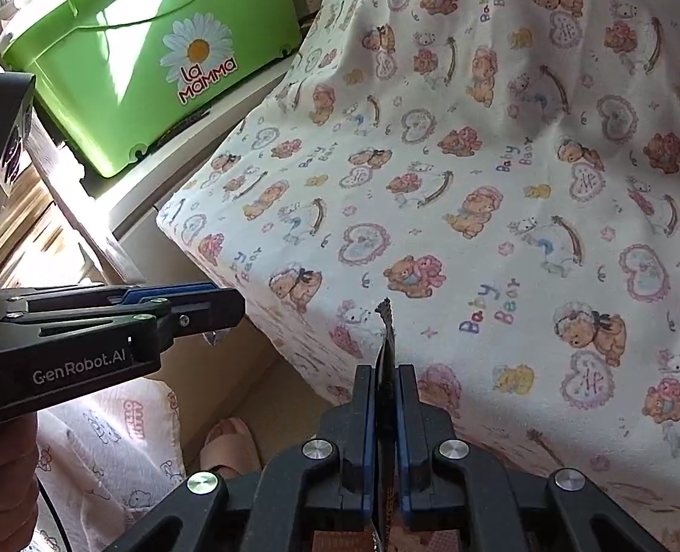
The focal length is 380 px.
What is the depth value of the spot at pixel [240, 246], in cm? approximately 27.1 cm
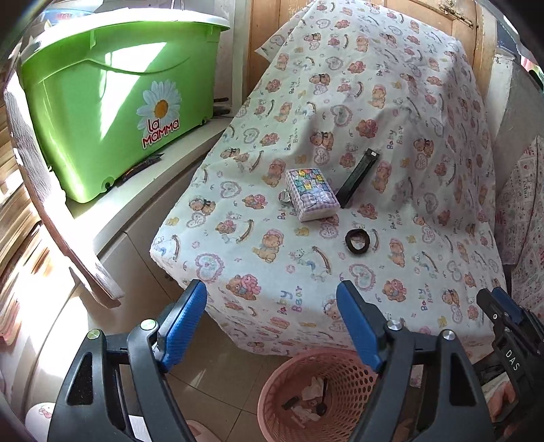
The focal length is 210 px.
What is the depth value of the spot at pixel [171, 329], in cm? approximately 7.0 cm
